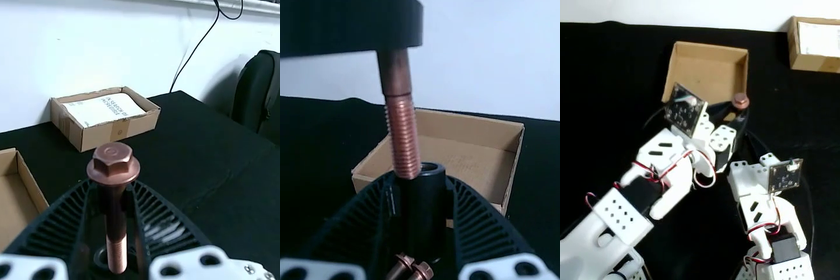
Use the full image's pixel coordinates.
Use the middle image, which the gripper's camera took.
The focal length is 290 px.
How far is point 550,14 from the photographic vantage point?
14.55 inches

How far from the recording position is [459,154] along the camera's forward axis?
387mm

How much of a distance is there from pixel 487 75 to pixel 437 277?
295mm

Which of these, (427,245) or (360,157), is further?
(360,157)

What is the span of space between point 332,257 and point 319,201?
0.925 feet

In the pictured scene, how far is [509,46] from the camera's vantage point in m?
0.405

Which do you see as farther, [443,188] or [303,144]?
[303,144]

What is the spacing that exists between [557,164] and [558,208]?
0.077 m

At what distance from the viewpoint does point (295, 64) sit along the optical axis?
527 mm

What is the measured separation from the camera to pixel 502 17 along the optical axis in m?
0.387

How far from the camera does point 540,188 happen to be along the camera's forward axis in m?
0.330

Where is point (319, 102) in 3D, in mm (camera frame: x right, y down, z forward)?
(-197, -74, 579)

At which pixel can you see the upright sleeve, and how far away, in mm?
(421, 212), 119 mm

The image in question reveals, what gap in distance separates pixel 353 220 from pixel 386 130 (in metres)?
0.369

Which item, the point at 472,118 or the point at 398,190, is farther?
the point at 472,118

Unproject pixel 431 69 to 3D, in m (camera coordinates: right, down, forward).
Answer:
(0.018, -0.112, 0.456)

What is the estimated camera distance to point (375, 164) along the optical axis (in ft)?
1.125

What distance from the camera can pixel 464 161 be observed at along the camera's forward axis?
374 millimetres
